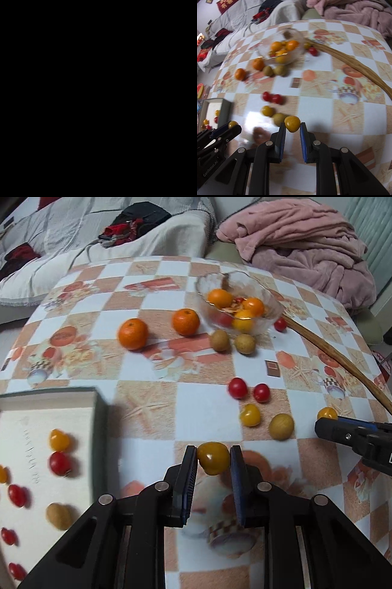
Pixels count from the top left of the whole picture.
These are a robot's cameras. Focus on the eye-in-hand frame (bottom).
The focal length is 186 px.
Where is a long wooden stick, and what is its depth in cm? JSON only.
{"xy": [342, 361], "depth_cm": 27.0}
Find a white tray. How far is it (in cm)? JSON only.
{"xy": [99, 408], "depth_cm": 14.4}
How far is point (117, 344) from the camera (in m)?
0.205
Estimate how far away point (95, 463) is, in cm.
12.2
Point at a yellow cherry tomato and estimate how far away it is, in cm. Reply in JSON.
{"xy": [213, 458], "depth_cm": 11.1}
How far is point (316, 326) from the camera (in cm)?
31.7
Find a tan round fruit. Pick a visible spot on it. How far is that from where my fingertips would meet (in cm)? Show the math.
Where the fingertips would meet: at (213, 451), depth ≈ 13.1 cm
Tan round fruit: at (281, 426), depth ≈ 17.4 cm
Forward = object depth − fingertip depth = 17.4 − 13.1 = 4.3 cm
Right of the fingertips ≈ 6.7 cm
Down from the fingertips ≈ -1.2 cm
Straight-line distance = √(forward² + right² + down²) = √(4.3² + 6.7² + (-1.2)²) = 8.1 cm
